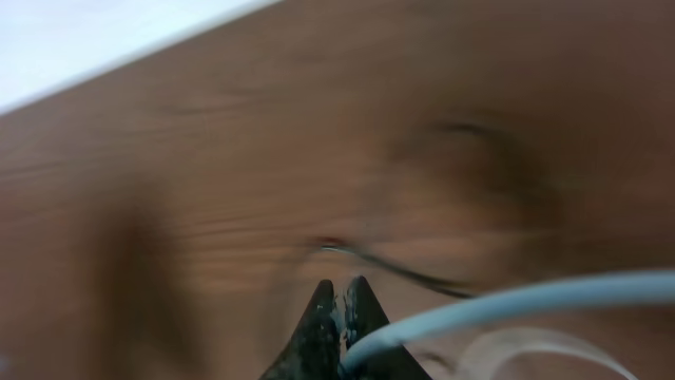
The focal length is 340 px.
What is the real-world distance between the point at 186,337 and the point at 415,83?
0.332m

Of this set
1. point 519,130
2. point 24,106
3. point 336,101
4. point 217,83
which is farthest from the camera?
point 24,106

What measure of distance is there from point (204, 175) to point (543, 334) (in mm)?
346

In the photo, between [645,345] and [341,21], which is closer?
[645,345]

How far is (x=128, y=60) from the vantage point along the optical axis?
0.476 m

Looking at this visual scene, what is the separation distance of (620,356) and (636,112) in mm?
181

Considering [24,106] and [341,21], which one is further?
[24,106]

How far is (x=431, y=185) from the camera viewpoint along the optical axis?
0.299 m

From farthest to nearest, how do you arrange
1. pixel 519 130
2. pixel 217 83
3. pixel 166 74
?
pixel 166 74, pixel 217 83, pixel 519 130

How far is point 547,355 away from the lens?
0.240 m

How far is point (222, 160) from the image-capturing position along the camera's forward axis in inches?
14.84

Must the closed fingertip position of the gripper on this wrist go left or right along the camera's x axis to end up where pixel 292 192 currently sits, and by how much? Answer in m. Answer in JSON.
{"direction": "left", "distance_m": 0.041}

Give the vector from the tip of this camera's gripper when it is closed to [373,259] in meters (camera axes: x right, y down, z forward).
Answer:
(0.034, 0.026, 0.202)

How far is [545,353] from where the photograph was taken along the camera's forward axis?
0.240 meters

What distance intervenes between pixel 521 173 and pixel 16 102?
28.04 inches

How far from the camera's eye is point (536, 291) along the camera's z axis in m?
0.252

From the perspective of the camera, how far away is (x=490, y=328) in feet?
0.837

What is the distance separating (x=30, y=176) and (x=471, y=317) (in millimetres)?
585

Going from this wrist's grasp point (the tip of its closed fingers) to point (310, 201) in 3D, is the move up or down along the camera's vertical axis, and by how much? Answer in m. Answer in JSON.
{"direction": "up", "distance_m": 0.023}

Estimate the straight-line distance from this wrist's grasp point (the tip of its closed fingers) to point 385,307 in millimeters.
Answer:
203

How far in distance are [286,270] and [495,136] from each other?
8.70 inches

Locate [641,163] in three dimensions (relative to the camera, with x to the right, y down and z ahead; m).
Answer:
(0.231, -0.019, 0.254)

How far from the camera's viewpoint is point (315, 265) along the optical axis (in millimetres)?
312

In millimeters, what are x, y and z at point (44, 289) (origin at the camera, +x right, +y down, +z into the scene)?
(-348, 122, 408)

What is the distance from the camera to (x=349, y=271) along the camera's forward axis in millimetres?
301

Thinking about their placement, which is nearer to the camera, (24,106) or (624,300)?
(624,300)

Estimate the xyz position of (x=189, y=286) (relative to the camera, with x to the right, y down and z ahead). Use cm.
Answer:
(-14.8, 10.0, 34.7)
